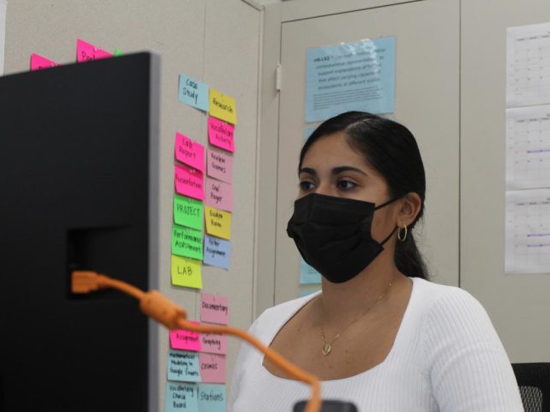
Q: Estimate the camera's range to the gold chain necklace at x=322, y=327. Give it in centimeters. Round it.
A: Maybe 189 cm.
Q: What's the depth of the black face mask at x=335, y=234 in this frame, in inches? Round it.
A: Depth: 73 in.
